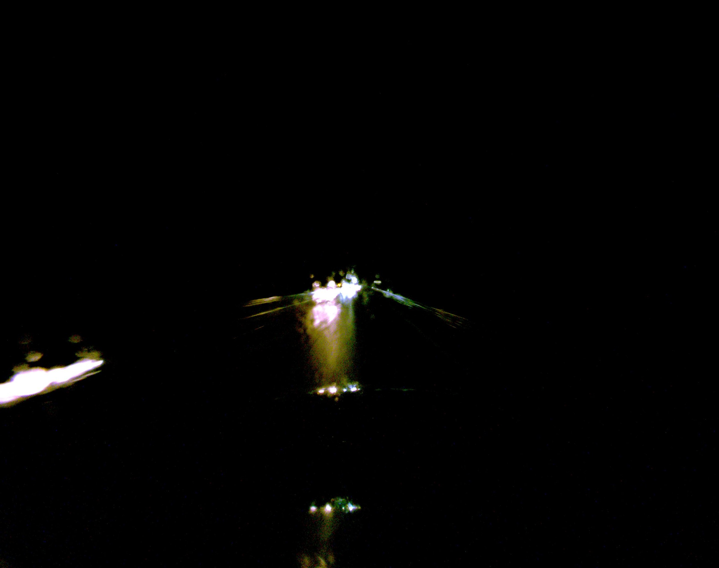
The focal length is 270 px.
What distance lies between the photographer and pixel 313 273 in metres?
36.4

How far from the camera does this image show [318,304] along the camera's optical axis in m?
24.0

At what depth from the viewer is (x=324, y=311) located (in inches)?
946

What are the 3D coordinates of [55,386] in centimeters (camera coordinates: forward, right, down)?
(249, -286, 95)

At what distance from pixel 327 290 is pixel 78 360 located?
21554 mm

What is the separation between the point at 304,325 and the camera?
10.2 m

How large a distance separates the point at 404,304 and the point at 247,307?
1313 cm

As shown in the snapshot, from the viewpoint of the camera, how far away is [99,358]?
110 inches

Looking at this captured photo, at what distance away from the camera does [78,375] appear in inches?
105

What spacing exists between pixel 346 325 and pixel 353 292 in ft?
141

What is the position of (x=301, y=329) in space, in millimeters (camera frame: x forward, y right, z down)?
(9261, -2153, 1616)

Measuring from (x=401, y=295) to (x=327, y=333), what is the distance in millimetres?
22586

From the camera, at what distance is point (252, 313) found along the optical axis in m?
5.76

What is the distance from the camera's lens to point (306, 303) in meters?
22.9

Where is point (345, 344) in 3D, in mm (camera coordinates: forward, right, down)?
(7034, -506, 1612)

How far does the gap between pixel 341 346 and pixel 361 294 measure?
72.2m

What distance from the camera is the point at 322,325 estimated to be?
10315 millimetres
